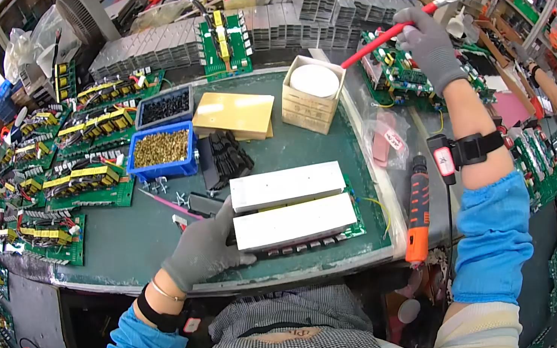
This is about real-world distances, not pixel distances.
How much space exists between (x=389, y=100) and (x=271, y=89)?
1.021 feet

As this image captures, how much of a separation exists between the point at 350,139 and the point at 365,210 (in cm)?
16.0

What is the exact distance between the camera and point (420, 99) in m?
0.542

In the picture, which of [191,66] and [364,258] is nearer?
[364,258]

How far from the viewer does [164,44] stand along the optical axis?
0.526 meters

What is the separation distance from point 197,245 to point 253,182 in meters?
0.123

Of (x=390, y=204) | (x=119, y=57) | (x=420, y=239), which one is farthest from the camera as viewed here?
(x=119, y=57)

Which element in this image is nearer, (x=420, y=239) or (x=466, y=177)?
(x=466, y=177)

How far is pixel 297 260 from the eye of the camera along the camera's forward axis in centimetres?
37.5

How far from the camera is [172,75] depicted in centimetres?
59.6

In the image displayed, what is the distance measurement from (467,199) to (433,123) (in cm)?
36.6

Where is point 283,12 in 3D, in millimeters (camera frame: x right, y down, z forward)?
(15, -500, 586)

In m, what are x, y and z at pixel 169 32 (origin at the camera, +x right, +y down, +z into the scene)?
(-0.339, -0.440, 0.561)

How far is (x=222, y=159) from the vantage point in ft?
1.403

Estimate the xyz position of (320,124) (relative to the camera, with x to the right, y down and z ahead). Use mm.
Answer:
(87, -101, 462)

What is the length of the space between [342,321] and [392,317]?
0.406 metres

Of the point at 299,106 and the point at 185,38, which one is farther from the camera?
the point at 185,38

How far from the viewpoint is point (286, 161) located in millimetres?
454

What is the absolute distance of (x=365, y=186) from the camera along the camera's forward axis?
0.432 meters

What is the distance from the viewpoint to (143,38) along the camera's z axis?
56.5 centimetres

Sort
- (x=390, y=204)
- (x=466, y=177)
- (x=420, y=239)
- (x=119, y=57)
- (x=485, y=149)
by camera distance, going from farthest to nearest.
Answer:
(x=119, y=57) → (x=390, y=204) → (x=420, y=239) → (x=466, y=177) → (x=485, y=149)

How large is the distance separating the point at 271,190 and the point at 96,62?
2.492 feet

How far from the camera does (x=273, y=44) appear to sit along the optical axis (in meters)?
0.606
